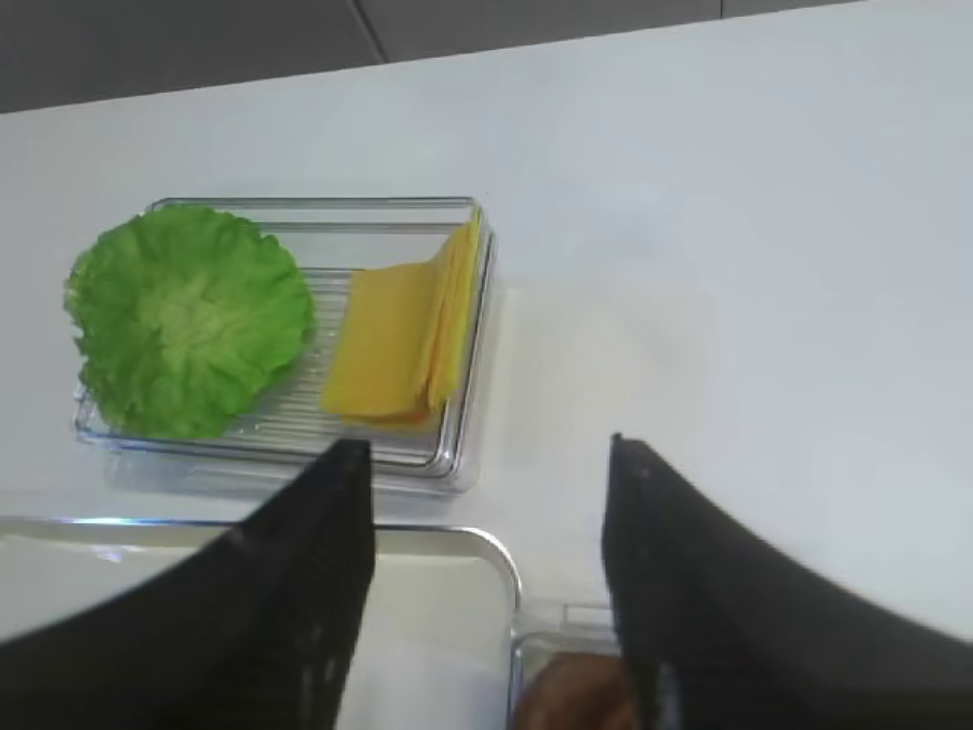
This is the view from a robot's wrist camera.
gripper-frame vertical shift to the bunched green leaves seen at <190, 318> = Down by 6.7 cm.
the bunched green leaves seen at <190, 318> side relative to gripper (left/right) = Left.
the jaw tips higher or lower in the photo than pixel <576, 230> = Lower.
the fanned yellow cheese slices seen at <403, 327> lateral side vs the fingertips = Left.
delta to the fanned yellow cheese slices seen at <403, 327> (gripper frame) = Left by 4.2 cm, down by 6.4 cm and forward by 25.0 cm.
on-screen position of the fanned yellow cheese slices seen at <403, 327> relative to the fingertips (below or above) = Above.
